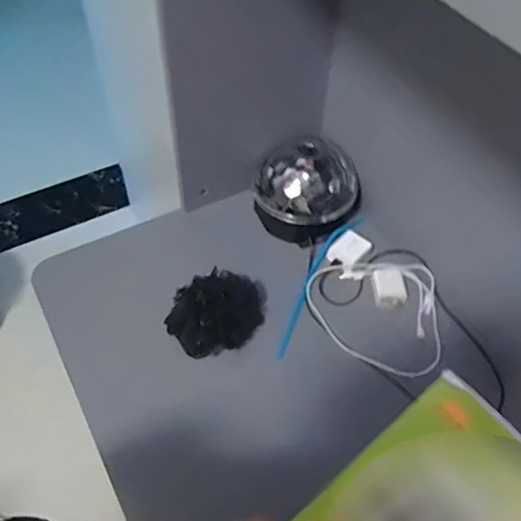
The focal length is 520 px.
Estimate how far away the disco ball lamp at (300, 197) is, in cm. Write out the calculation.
Edges: (306, 135), (306, 246)
Real size ≈ 17.4 cm
Size in pixels = 246 - 135 = 111 px
Distance = focal length * real size / size in pixels = 520 * 17.4 / 111 = 81.5 cm
